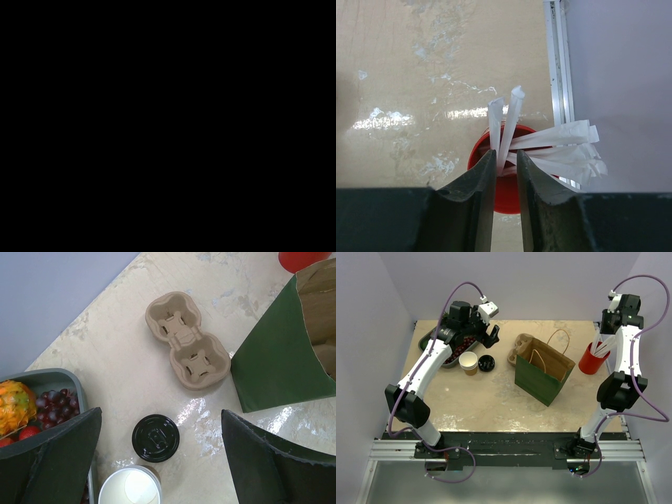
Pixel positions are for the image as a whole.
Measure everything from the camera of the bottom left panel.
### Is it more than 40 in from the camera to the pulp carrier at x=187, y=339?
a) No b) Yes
a) No

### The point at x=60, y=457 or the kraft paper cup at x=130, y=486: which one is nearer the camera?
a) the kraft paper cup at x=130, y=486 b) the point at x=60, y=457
b) the point at x=60, y=457

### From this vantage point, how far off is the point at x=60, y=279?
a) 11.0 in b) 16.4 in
b) 16.4 in

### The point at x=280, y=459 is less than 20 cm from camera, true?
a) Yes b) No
a) Yes

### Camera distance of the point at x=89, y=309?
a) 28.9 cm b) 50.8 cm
b) 50.8 cm

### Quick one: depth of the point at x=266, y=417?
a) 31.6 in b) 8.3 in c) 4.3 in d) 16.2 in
d) 16.2 in

